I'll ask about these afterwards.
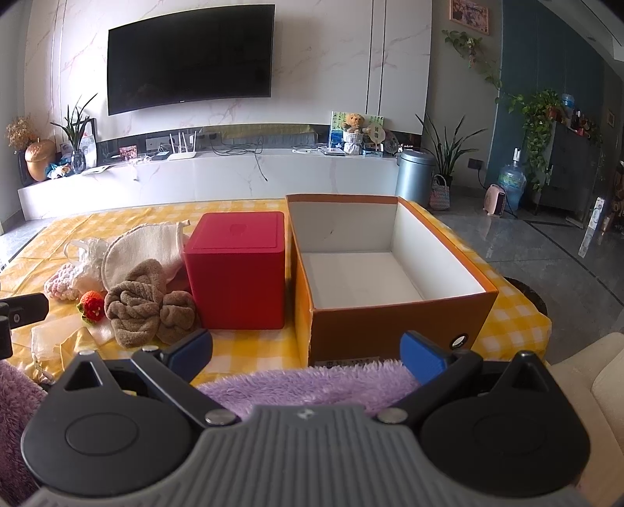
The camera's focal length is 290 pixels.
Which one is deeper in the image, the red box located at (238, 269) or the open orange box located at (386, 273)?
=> The open orange box.
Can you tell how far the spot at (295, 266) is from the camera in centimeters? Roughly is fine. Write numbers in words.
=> Thirty-four centimetres.
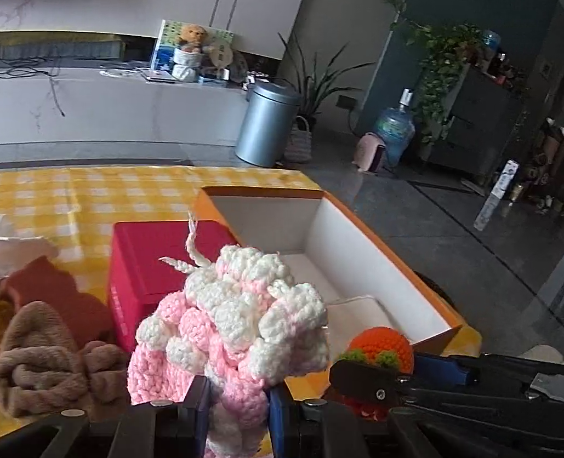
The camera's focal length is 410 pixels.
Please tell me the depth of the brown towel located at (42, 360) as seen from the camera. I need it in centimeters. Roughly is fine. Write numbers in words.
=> Twenty-eight centimetres.
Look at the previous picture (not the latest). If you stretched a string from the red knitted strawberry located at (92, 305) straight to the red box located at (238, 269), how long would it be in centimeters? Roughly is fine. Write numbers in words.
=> Twenty-four centimetres.
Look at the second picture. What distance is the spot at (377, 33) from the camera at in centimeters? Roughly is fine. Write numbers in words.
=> Two hundred fifty centimetres.
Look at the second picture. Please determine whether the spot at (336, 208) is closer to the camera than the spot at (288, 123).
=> Yes.
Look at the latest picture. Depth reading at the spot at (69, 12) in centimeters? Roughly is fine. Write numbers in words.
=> One hundred fifty-four centimetres.
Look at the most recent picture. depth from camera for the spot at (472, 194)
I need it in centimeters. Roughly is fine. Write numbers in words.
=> Three hundred twenty-four centimetres.
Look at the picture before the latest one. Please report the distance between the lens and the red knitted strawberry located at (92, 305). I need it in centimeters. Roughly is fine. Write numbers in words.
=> Thirty-three centimetres.
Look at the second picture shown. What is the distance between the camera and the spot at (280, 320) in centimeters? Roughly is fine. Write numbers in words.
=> Thirteen centimetres.
